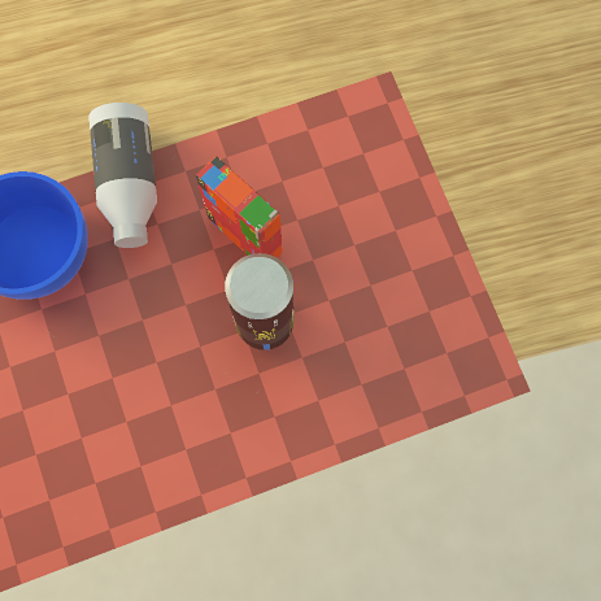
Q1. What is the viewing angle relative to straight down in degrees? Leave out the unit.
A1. 14

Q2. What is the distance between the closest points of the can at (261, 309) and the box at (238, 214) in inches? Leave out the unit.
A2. 1

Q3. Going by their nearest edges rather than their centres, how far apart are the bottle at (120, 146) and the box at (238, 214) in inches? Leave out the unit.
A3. 2

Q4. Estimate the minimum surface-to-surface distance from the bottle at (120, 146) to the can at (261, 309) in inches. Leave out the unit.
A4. 4

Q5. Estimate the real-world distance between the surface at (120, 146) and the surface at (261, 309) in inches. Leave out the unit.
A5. 9

